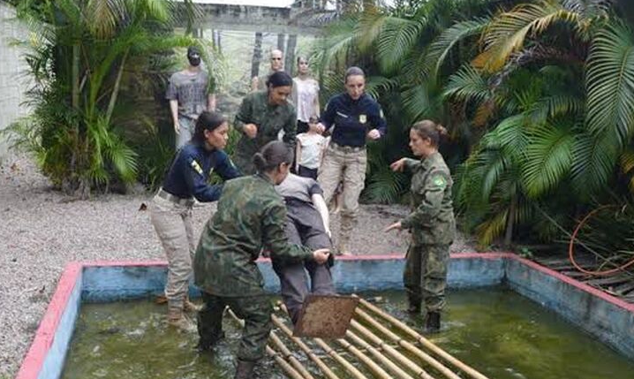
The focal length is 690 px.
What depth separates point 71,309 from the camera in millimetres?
4951

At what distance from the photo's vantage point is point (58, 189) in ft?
29.2

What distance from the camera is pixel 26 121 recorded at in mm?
8616

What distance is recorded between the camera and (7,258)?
19.5 feet

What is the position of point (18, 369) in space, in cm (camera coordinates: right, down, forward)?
(-167, 101, 381)

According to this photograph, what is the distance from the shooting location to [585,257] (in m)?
6.66

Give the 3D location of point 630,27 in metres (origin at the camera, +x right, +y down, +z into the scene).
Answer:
(2.82, -1.45, 6.21)

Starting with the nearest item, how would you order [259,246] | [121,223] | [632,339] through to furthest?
[259,246], [632,339], [121,223]

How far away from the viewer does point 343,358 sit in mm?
4664

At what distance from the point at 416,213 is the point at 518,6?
310cm

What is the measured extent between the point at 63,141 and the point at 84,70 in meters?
0.91

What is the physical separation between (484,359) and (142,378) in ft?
7.69

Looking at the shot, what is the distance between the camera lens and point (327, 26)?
1021 centimetres

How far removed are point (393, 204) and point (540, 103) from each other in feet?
9.69

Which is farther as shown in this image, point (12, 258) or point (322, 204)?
point (12, 258)

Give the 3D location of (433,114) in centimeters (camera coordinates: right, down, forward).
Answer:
(141, -91, 838)

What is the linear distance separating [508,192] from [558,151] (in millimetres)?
698

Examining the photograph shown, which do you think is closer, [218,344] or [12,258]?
[218,344]

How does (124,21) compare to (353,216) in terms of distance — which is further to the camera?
(124,21)

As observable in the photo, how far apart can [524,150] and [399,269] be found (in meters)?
1.60

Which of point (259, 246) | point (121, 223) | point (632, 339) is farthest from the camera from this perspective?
point (121, 223)

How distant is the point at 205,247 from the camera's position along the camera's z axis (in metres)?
4.12

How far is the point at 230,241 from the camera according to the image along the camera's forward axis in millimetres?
4053
